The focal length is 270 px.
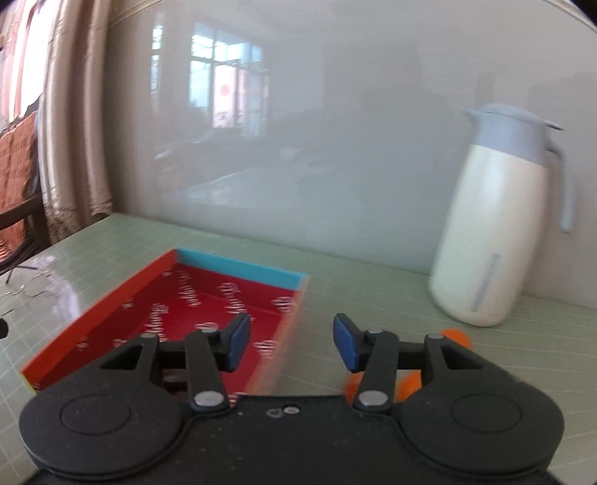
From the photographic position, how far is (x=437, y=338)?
0.274 ft

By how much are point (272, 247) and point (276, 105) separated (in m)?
0.24

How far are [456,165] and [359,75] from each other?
0.631 ft

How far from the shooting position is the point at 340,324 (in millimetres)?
116

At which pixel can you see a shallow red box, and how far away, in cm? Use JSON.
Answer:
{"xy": [209, 298], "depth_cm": 32.3}

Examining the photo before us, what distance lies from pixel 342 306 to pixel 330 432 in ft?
0.94

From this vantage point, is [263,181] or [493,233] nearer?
[493,233]

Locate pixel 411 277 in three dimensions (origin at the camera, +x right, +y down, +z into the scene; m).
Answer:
(0.179, 0.034, 0.392)

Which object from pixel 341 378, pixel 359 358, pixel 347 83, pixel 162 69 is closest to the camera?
pixel 359 358

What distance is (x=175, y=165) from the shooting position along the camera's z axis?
0.52 m

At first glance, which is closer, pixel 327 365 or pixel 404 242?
pixel 327 365

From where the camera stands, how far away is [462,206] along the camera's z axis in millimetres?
275

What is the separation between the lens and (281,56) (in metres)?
0.36

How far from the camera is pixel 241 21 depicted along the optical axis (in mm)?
352

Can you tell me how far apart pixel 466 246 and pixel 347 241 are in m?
0.21

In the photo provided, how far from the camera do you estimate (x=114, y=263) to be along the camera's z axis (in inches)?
14.99

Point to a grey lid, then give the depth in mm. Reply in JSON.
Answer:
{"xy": [509, 132], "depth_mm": 206}

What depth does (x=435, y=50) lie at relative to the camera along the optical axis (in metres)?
0.28

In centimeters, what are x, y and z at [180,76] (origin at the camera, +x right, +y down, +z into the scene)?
(-22.1, -35.0, 43.5)
